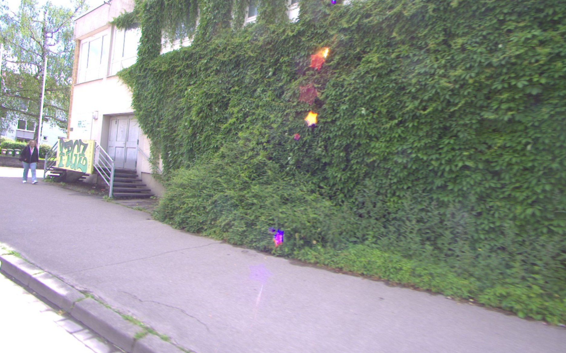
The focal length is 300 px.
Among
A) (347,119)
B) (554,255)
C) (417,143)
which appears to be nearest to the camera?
(554,255)

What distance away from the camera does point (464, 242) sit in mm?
4554

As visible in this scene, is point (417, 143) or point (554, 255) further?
point (417, 143)

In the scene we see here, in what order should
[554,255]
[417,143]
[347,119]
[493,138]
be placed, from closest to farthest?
1. [554,255]
2. [493,138]
3. [417,143]
4. [347,119]

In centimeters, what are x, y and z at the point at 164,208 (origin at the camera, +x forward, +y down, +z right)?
(703, 73, -277)

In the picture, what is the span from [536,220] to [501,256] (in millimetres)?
667

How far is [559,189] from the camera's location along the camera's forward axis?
416cm

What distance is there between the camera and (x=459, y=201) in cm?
478

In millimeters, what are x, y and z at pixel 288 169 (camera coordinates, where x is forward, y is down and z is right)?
(6643, -156, 116)

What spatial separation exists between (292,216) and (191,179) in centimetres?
309

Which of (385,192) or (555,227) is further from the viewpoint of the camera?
(385,192)

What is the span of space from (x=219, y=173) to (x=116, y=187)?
18.3ft

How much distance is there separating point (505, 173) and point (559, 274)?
1483 mm

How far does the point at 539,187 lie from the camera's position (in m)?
4.26

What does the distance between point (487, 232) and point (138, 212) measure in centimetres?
788

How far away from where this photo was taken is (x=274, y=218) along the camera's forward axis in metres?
5.57

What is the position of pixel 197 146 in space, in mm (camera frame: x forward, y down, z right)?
(8708, -838, -2461)

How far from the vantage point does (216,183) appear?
22.8 feet

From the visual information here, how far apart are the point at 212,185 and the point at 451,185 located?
15.7ft

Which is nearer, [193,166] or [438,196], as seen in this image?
[438,196]

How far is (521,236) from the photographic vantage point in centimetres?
439

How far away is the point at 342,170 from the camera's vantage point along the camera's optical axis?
6.13 m

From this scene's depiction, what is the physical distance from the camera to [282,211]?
5.63 metres
